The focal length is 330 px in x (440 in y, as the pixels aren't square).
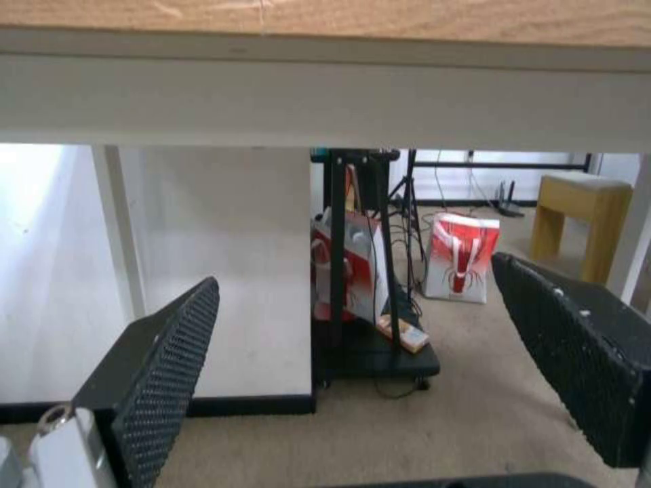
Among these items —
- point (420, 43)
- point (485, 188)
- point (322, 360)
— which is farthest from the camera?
point (485, 188)

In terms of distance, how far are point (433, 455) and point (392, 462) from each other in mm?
113

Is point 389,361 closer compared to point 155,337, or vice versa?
point 155,337

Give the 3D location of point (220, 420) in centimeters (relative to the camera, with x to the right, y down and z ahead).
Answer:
(-30.7, 37.2, 94.0)

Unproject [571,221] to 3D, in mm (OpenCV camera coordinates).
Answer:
(1972, -148, 2679)

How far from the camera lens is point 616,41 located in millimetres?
149

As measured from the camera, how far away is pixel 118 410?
0.068 metres

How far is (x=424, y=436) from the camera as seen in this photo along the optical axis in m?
0.917

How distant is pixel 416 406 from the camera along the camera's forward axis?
39.59 inches

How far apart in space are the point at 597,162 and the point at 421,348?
2.542 metres

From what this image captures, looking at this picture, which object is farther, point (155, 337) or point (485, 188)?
point (485, 188)

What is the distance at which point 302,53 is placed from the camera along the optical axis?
15.9 cm

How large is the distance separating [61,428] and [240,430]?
946mm

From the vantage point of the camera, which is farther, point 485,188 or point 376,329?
point 485,188

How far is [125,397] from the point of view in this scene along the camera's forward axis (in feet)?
0.229

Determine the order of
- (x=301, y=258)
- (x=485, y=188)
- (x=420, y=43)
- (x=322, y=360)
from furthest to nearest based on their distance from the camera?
(x=485, y=188)
(x=322, y=360)
(x=301, y=258)
(x=420, y=43)

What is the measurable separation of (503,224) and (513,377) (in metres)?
1.752

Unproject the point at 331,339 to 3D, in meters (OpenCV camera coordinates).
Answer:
(0.011, 0.224, 1.068)

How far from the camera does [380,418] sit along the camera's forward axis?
38.04 inches

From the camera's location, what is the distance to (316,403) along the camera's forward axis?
3.273 feet

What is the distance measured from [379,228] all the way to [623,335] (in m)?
1.039

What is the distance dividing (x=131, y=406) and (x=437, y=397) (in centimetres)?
109.5

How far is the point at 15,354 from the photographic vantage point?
866 mm
